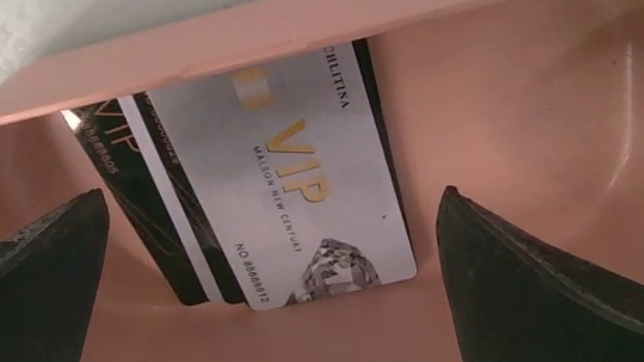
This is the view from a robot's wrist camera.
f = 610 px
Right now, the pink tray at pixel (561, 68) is 8.3 centimetres from the gripper tips.
